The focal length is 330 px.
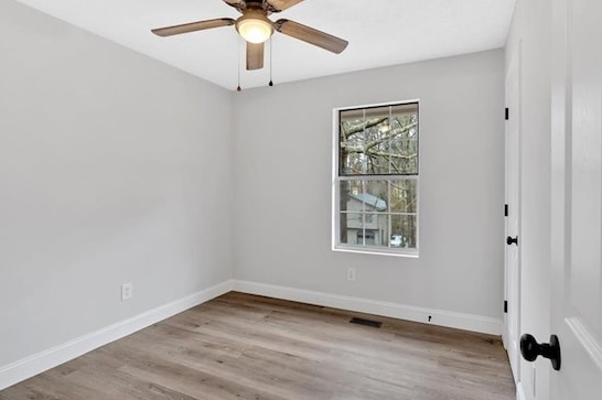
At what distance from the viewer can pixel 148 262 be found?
3.22 m

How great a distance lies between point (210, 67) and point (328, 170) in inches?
64.1

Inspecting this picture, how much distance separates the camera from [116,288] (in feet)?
9.71

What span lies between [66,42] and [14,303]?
192 cm

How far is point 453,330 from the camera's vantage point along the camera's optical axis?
2.97 m

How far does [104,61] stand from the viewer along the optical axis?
2805mm

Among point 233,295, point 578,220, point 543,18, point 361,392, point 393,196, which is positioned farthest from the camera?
point 233,295

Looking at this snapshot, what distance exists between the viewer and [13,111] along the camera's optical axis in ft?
7.52

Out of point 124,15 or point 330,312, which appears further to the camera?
point 330,312

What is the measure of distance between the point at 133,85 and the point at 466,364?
3600mm

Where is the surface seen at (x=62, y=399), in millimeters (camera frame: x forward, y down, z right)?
(2166, 1234, -1474)

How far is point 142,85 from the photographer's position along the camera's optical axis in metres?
3.11

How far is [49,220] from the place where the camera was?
2.49 m

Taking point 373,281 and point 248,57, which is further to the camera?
point 373,281

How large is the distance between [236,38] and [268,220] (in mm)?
2042

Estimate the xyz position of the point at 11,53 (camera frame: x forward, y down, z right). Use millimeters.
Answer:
(2274, -989, -1936)

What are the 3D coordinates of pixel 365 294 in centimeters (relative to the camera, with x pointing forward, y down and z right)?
(342, 98, 68)

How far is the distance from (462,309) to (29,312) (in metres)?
3.42

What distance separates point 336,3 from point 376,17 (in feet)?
1.12

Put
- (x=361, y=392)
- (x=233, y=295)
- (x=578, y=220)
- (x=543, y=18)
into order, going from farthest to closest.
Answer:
(x=233, y=295), (x=361, y=392), (x=543, y=18), (x=578, y=220)

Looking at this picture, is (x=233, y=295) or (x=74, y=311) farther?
(x=233, y=295)

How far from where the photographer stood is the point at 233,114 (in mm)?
4181

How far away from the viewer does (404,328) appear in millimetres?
3035
